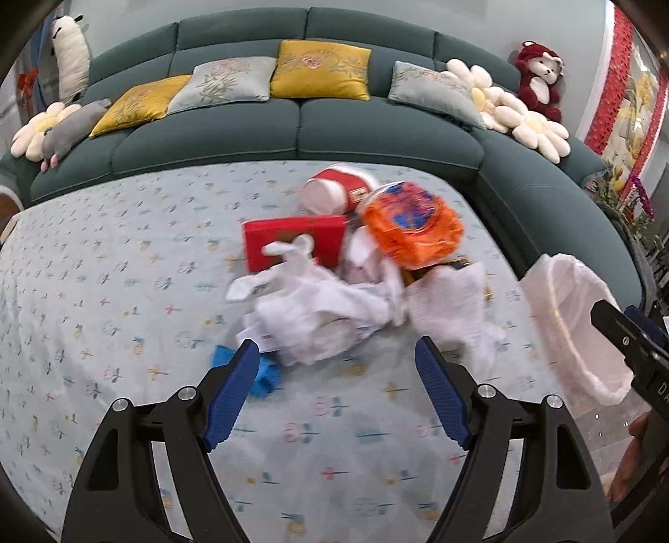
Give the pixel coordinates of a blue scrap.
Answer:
(264,372)

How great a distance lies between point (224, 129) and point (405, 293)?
2.522ft

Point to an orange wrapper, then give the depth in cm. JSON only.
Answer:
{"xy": [414, 226], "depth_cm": 23.9}

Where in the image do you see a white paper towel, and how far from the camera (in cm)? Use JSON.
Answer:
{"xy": [452, 301], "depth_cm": 20.1}

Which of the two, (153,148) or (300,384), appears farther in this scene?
(153,148)

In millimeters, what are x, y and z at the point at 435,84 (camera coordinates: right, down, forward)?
(429, -798, 822)

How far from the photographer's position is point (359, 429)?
161 mm

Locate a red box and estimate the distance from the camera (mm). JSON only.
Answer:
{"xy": [325, 235], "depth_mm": 222}

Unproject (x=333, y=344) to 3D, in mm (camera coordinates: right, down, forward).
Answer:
(-1, 52, 175)

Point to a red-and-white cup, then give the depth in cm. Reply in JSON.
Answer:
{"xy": [335, 188], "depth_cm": 27.5}

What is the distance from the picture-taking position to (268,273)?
219 mm

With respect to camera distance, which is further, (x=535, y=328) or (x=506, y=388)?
(x=535, y=328)

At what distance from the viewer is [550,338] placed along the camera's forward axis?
20.9 centimetres

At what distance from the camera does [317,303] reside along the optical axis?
17.1cm

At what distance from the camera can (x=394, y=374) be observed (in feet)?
0.630

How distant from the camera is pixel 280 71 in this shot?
831 millimetres

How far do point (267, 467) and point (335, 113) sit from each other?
0.917 meters

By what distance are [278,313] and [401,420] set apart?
0.123 meters

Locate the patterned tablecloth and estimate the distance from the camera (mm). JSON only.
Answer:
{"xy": [126, 293], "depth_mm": 206}

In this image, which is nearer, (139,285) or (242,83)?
(139,285)

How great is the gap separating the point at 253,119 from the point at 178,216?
58.3 cm

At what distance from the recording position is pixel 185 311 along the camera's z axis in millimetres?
206

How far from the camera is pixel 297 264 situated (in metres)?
0.189
